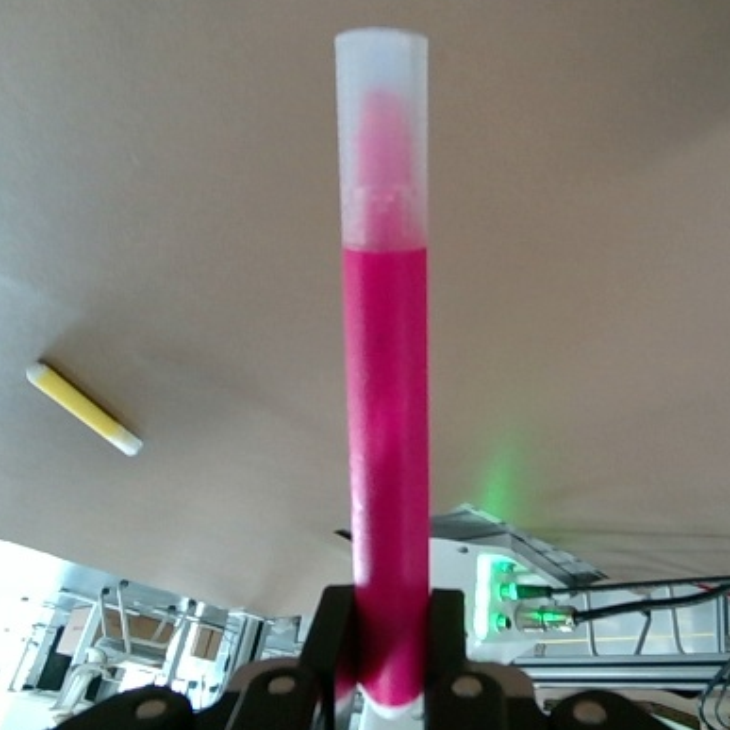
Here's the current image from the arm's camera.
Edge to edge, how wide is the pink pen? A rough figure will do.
14 mm
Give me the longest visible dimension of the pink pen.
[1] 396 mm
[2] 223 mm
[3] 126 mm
[3] 126 mm
